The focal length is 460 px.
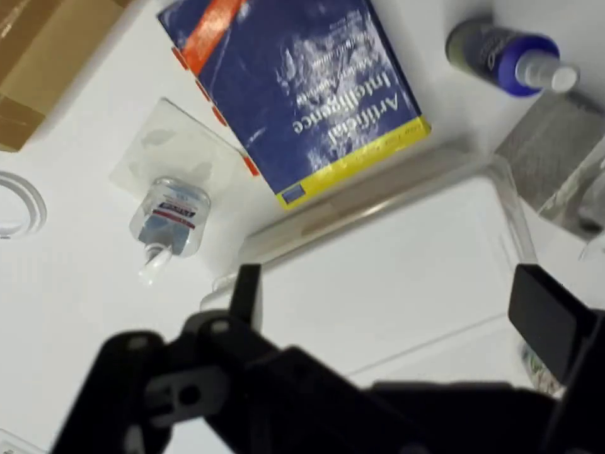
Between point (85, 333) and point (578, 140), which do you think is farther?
point (85, 333)

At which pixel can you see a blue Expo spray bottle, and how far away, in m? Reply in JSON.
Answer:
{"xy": [512, 56], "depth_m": 0.378}

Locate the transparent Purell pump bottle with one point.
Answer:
[190,208]

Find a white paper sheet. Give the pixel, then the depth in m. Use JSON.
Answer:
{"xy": [168, 139], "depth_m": 0.530}

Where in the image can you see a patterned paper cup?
[541, 371]

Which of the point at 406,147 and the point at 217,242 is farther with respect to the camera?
the point at 217,242

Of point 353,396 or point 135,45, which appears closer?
point 353,396

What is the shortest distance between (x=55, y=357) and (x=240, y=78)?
506 mm

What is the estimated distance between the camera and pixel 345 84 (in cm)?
47.6

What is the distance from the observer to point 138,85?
500 millimetres

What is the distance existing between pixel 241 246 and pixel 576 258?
0.452 metres

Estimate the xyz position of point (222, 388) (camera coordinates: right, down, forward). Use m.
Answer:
(-0.020, 0.040, 0.115)

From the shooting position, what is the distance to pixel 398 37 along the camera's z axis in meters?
0.490

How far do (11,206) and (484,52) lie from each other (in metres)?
0.542

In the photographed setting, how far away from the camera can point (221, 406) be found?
11.6 centimetres

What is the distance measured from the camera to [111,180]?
55.2 centimetres

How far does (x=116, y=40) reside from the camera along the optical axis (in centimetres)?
47.8

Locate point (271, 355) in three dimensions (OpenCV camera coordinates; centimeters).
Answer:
(-0.7, 2.7, 9.7)

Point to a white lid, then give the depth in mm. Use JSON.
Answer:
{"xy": [0, 207], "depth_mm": 546}

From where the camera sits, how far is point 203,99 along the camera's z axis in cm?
51.1

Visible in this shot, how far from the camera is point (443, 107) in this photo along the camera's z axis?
528 mm

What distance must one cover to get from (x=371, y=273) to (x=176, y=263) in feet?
0.879

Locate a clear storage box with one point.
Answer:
(363, 196)
